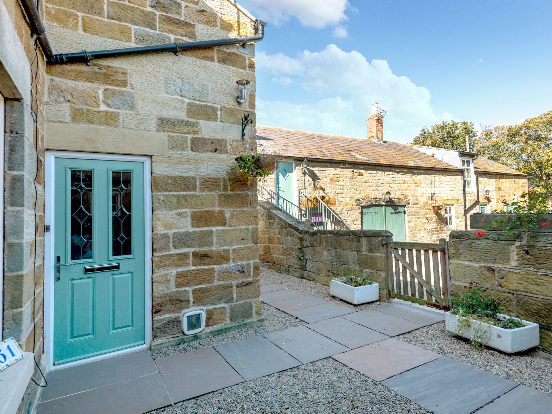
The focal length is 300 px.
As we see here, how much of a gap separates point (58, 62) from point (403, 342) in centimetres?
451

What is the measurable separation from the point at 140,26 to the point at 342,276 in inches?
185

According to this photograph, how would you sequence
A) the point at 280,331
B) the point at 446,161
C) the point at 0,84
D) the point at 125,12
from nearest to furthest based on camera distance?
1. the point at 0,84
2. the point at 125,12
3. the point at 280,331
4. the point at 446,161

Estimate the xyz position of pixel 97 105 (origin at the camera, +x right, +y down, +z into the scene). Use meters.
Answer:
(-1.76, -1.00, 2.95)

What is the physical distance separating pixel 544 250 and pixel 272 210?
5519 millimetres

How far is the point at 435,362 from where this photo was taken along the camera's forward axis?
2892 mm

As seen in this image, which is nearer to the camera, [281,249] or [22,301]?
[22,301]

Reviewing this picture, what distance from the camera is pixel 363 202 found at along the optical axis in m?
12.0

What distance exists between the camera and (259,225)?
28.1 feet

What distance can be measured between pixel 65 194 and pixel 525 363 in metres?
4.56

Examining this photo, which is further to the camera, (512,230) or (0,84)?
(512,230)

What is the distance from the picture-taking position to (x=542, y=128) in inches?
848

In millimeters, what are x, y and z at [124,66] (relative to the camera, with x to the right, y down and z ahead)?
(-1573, -1448, 3107)

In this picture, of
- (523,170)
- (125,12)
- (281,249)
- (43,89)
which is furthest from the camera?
(523,170)

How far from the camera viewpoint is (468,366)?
9.20ft

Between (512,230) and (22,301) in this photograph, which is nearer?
(22,301)

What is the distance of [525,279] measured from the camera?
3.16m

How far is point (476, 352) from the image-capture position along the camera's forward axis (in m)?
3.08

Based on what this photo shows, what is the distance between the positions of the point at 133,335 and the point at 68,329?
602mm

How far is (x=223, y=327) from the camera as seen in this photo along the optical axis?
358cm

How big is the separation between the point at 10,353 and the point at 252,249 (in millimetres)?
2429

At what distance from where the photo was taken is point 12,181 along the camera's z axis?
197 centimetres

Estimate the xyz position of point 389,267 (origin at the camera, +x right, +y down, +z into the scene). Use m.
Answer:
(1.85, 1.00, 5.03)
